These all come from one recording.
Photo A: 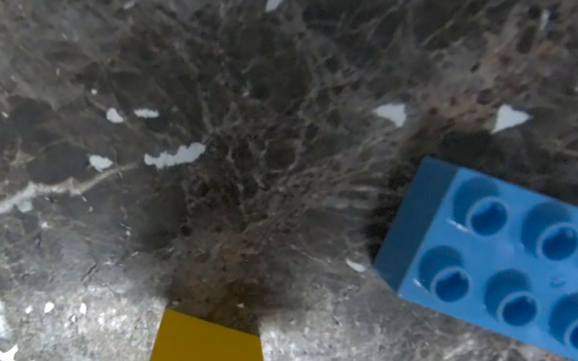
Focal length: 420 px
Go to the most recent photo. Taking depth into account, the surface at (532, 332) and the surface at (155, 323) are 3.9 inches apart.
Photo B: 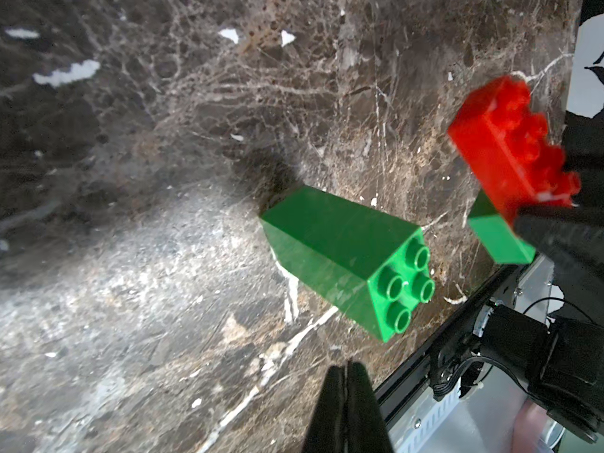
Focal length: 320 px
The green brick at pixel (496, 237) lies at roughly 5.6 inches from the camera.
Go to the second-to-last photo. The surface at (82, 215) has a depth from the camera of 4.6 inches.
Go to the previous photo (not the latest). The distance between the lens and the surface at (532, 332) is 4.8 inches.
